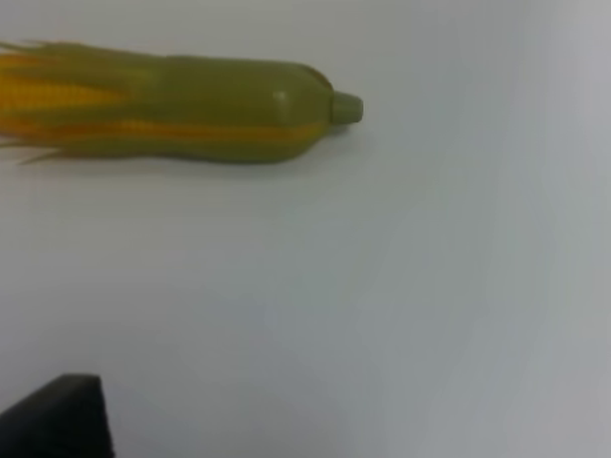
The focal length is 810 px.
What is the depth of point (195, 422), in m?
0.351
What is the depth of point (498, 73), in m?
0.444
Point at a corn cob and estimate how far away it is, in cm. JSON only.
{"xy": [171, 108], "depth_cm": 38.3}
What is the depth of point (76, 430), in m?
0.107
